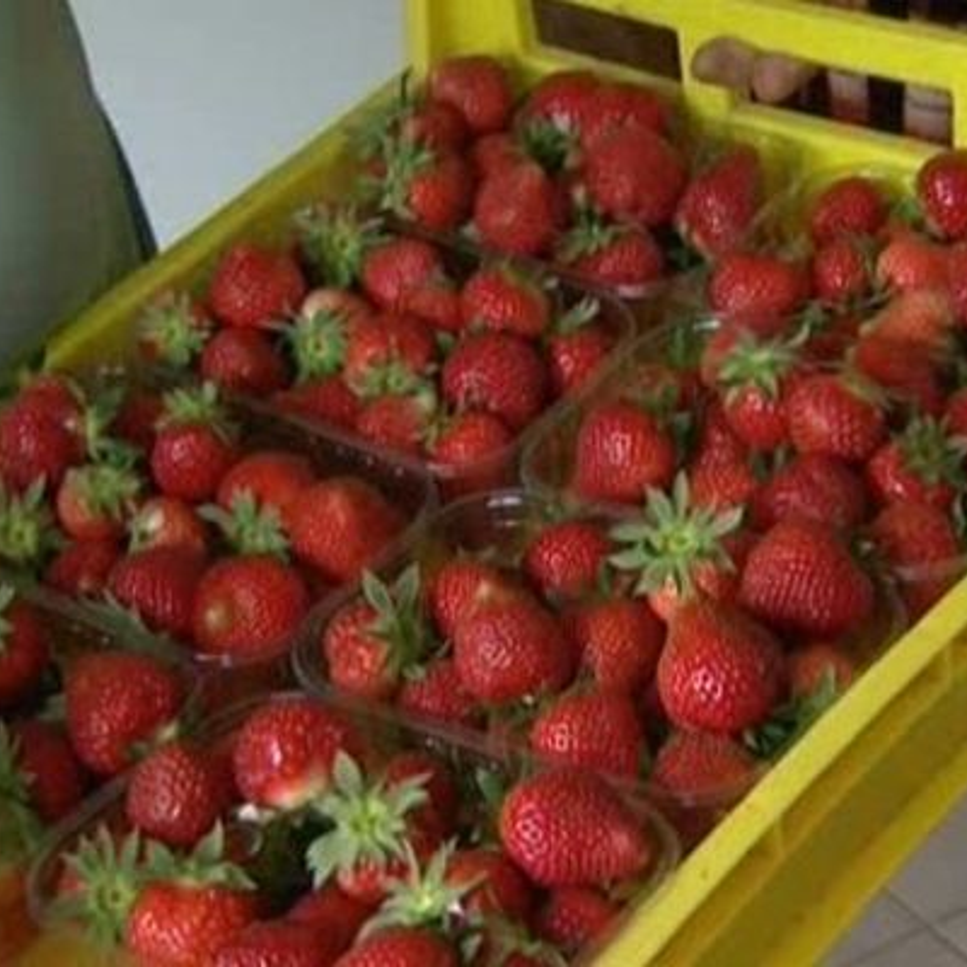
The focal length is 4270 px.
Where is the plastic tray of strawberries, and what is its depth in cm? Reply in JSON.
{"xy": [581, 651], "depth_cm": 122.5}
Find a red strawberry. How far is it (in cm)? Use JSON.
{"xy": [574, 832], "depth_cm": 112.7}
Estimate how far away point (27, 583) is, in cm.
127.4
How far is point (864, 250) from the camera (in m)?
1.389
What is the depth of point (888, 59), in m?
1.442
